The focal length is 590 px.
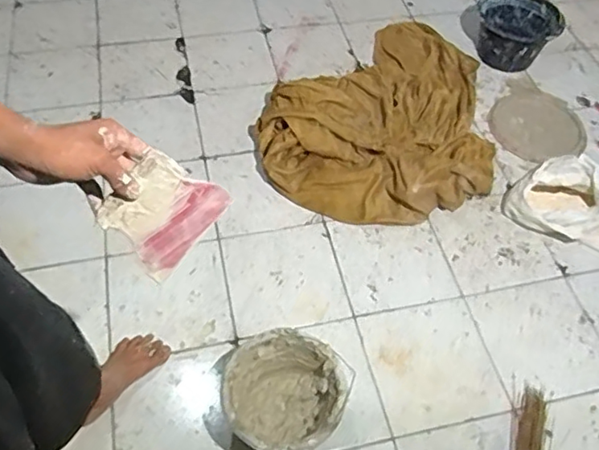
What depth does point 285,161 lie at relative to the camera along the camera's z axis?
1.71 m

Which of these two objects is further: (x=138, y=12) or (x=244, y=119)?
(x=138, y=12)

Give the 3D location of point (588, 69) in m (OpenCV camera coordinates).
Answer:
(1.070, -0.576, 2.153)

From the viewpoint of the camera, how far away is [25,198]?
1.55 meters

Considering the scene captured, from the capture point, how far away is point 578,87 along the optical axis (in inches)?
83.46

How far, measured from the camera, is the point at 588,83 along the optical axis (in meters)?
2.13

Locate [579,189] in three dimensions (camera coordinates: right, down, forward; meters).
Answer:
(0.793, -0.103, 1.677)

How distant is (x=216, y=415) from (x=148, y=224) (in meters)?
0.84

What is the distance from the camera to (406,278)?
1584 mm

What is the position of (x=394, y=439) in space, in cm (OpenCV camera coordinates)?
(21.1, 47.5, 135.5)

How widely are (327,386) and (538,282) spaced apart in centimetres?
68.2

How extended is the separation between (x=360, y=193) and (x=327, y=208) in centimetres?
10.5

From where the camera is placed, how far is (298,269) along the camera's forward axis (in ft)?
5.19

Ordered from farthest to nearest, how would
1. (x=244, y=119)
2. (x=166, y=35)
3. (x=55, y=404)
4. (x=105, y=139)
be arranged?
(x=166, y=35) → (x=244, y=119) → (x=55, y=404) → (x=105, y=139)

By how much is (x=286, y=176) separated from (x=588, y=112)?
1083 millimetres

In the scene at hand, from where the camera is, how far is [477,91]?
2.00 metres

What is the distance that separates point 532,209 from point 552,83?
73.6 centimetres

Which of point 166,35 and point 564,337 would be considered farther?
point 166,35

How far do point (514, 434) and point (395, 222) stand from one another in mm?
600

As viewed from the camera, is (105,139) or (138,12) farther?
(138,12)

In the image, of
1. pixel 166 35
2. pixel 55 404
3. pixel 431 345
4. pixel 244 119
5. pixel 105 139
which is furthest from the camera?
pixel 166 35

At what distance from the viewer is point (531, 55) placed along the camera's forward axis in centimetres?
198.5

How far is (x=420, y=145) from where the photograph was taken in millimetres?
1821
